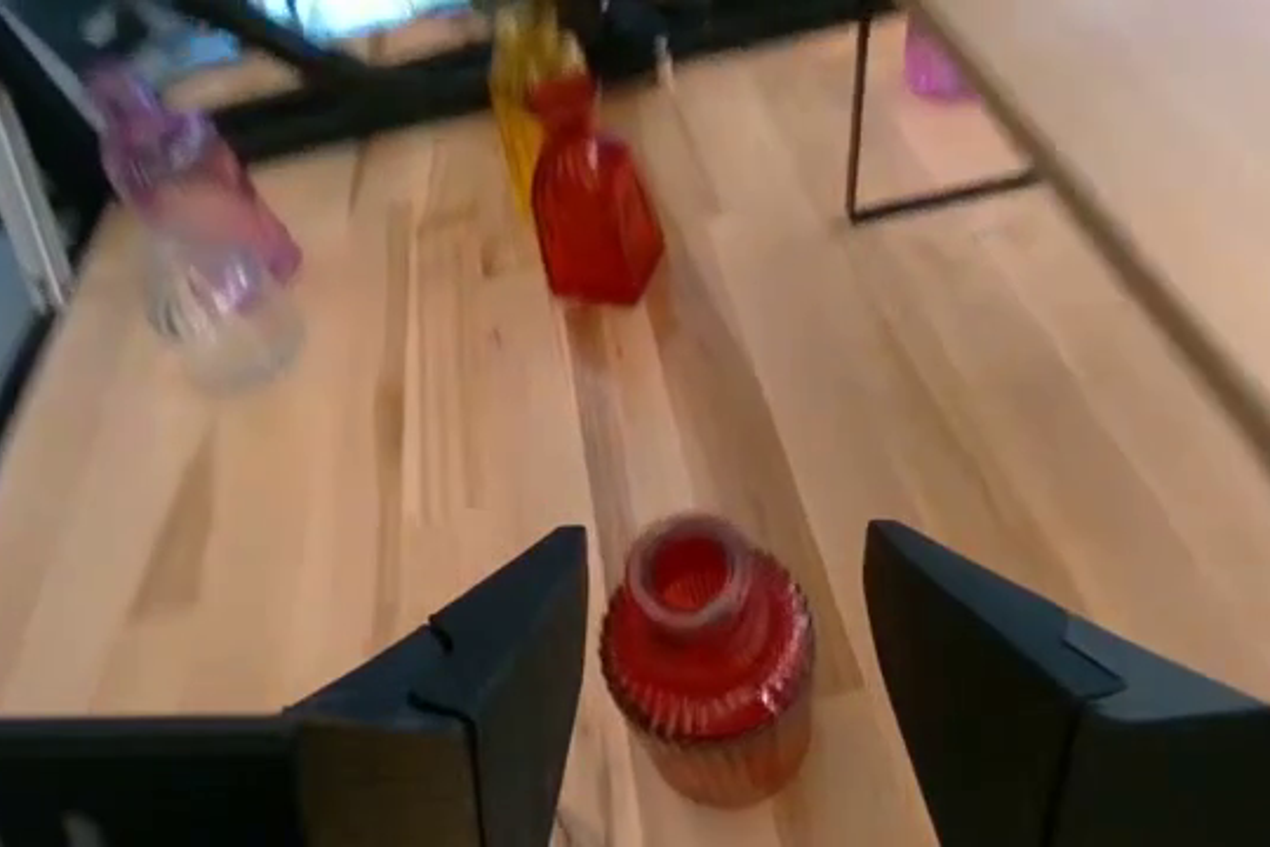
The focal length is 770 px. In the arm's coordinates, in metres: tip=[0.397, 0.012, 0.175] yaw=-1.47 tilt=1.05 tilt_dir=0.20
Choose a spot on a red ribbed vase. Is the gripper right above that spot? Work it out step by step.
Red ribbed vase: pixel (699, 641)
Going straight down, the gripper lands at: (778, 830)
Offset right in the image ≈ -0.012 m
Offset up in the image ≈ 0.018 m
Image right, in the arm's axes = (cos(yaw), sin(yaw)) = (cos(-1.47), sin(-1.47)) = (0.101, -0.995)
Image up, in the arm's axes = (-sin(yaw), cos(yaw)) = (0.995, 0.101)
Move = offset right × image right + offset up × image up = -0.012 × (0.101, -0.995) + 0.018 × (0.995, 0.101) = (0.017, 0.014) m
Target = tip + move = (0.397, 0.012) + (0.017, 0.014) = (0.414, 0.026) m
Length of the move = √(0.017² + 0.014²) = 0.022 m
Lined up (within 0.02 m)? 0.022 ≥ 0.02, so no
